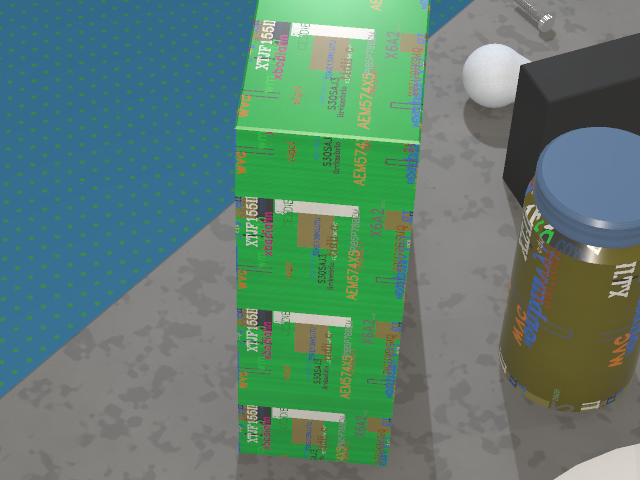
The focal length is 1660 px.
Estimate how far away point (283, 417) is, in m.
0.690
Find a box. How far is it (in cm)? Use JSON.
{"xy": [325, 222], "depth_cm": 59.8}
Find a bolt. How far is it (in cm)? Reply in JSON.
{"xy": [543, 20], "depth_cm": 89.5}
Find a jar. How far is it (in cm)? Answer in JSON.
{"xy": [577, 274], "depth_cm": 65.9}
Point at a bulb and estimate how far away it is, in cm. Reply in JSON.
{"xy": [492, 75], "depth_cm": 83.6}
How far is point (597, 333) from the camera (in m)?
0.684
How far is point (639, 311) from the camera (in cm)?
68.3
